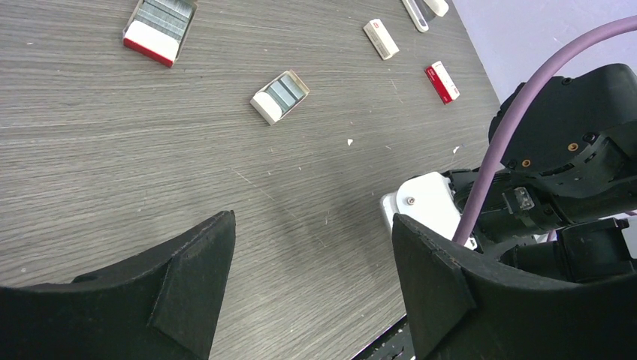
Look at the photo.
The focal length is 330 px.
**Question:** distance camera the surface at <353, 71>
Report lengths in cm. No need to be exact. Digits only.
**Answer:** 41

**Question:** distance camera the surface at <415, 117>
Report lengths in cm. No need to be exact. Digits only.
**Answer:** 47

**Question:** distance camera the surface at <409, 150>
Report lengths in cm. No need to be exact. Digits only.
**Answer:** 43

